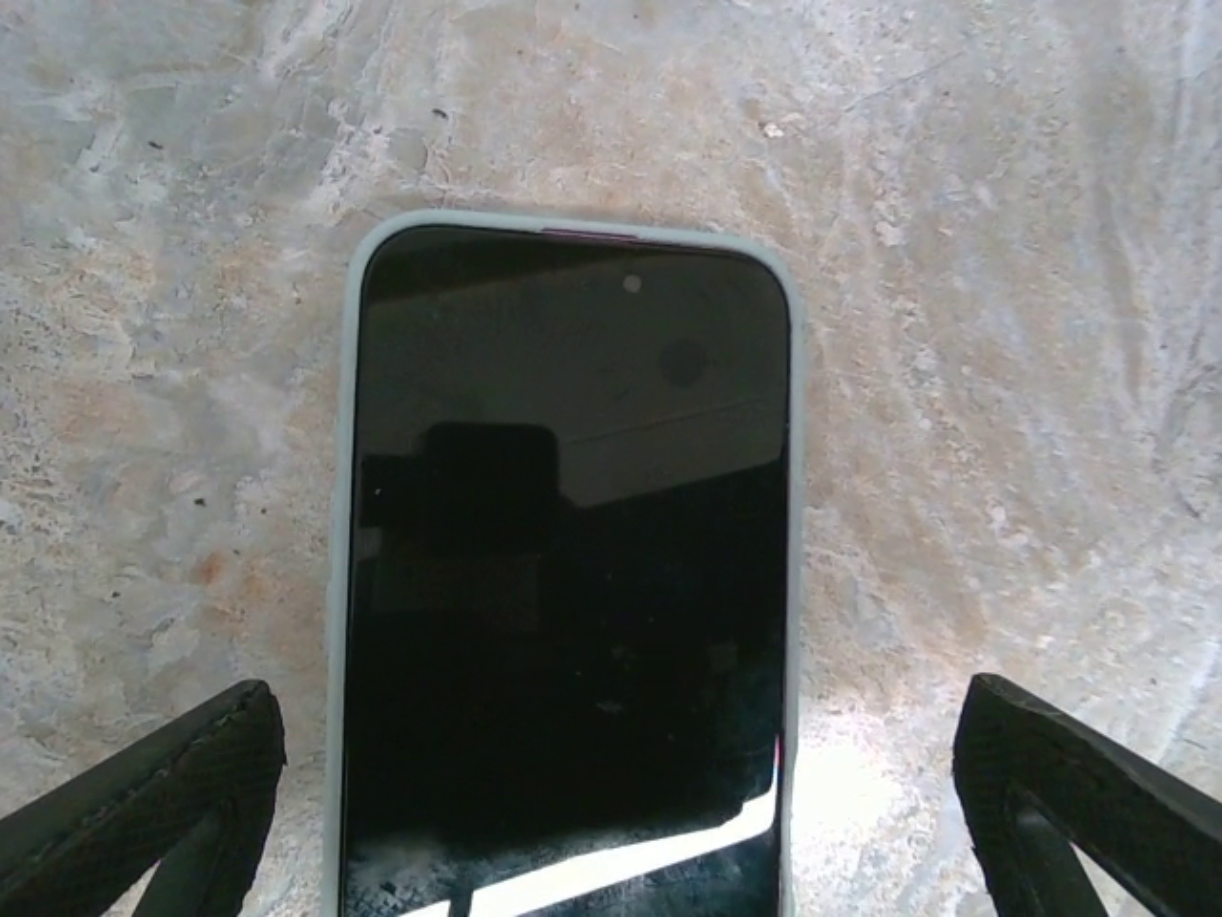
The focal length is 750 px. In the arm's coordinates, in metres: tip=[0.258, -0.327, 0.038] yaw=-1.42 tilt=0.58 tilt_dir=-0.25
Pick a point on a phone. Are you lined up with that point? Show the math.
Phone: pixel (571, 572)
Going straight down, the gripper lands at: (584, 681)
Offset right in the image ≈ -0.003 m
Offset up in the image ≈ 0.017 m
Image right, in the arm's axes = (cos(yaw), sin(yaw)) = (cos(-1.42), sin(-1.42)) = (0.150, -0.989)
Image up, in the arm's axes = (-sin(yaw), cos(yaw)) = (0.989, 0.150)
Move = offset right × image right + offset up × image up = -0.003 × (0.150, -0.989) + 0.017 × (0.989, 0.150) = (0.016, 0.006) m
New position = tip + move = (0.258, -0.327) + (0.016, 0.006) = (0.274, -0.321) m
Distance to move = √(0.016² + 0.006²) = 0.017 m
Lined up (within 0.02 m)? 0.017 < 0.02, so yes
